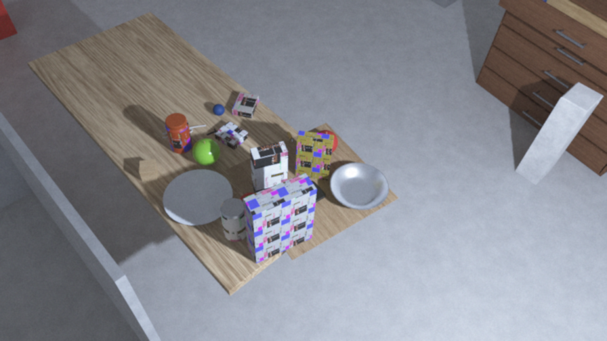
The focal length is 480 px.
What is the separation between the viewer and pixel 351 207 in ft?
4.419

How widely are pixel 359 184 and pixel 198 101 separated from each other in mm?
634

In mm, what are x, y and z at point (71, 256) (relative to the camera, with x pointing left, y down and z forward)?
(932, 347, 1924)

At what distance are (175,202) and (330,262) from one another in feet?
2.639

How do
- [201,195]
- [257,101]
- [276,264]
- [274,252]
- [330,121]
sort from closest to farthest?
1. [274,252]
2. [201,195]
3. [257,101]
4. [276,264]
5. [330,121]

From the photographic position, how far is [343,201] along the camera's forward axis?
54.66 inches

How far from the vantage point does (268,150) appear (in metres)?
1.288

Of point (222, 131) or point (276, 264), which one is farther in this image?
point (276, 264)

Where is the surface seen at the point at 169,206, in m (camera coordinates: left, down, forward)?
(0.381, 0.101, 1.357)

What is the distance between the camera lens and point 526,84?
2419mm

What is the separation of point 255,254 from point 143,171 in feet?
1.406

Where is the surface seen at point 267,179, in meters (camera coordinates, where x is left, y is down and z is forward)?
(0.101, 0.026, 1.354)

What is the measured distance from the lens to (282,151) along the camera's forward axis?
4.228 feet

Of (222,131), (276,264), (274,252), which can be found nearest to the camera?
(274,252)

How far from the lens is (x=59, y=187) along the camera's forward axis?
7.004 feet

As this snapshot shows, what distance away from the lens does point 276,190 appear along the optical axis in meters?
1.138

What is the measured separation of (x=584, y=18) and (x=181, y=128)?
182.7 cm

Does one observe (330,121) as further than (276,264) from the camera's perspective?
Yes

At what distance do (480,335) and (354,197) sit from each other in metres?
0.835

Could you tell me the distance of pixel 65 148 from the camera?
227.6 cm

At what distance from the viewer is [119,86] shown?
1.679 metres

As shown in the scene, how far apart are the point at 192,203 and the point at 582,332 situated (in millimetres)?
1539
